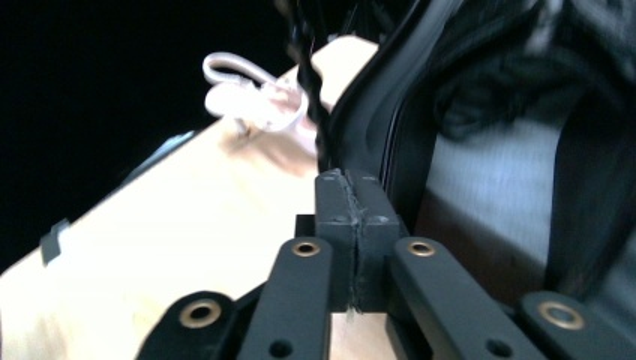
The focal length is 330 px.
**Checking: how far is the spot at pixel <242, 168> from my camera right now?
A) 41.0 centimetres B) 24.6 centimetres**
A) 41.0 centimetres

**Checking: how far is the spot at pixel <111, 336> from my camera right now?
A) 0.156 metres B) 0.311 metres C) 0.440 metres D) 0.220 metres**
B) 0.311 metres

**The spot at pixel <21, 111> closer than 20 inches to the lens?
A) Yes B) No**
B) No

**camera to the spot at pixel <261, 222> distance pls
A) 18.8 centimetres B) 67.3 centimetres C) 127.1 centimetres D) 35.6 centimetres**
D) 35.6 centimetres

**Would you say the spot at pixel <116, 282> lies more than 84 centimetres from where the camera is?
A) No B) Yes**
A) No

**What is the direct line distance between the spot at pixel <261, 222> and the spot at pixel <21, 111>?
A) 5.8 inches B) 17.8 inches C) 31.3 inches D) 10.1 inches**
C) 31.3 inches

